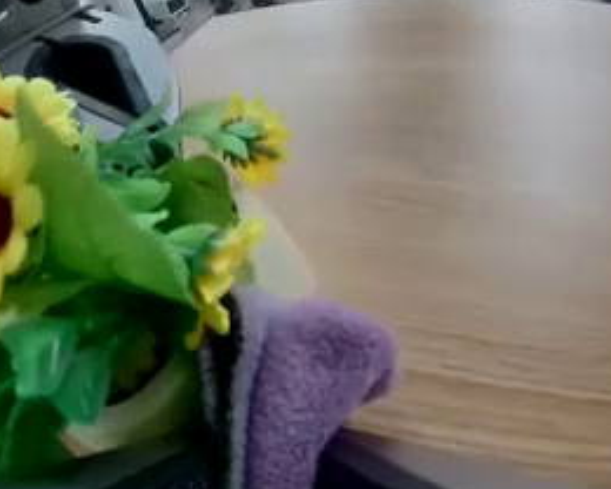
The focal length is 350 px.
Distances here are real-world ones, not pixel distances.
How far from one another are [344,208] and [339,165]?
0.039 metres

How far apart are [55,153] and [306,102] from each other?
0.868 ft

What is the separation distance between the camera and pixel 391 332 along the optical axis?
16.1cm

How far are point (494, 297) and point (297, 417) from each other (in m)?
0.124

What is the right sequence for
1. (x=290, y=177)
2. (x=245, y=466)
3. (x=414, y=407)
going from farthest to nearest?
1. (x=290, y=177)
2. (x=414, y=407)
3. (x=245, y=466)

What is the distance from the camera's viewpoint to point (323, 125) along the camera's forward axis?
0.267 metres

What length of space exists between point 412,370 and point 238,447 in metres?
0.098

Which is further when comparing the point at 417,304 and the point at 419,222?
the point at 419,222

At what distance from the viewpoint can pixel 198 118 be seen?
111mm

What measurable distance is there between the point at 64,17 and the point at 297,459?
223mm

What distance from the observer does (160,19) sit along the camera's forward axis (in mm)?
3170

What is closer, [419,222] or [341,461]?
[341,461]

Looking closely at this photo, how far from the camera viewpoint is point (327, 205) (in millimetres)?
217

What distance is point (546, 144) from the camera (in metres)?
0.210

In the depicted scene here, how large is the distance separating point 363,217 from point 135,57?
148 mm

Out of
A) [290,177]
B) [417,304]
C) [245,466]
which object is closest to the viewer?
[245,466]

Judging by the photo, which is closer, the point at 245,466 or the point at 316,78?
the point at 245,466

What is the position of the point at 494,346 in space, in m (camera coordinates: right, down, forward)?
(0.084, 0.045, 0.146)

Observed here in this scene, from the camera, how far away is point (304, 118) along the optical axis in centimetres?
27.9

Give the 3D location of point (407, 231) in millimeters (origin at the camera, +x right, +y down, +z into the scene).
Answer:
(56, -7, 192)

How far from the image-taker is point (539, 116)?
227mm

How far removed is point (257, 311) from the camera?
8.7cm

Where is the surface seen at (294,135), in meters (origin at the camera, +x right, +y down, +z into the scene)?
(-0.007, -0.085, 0.268)
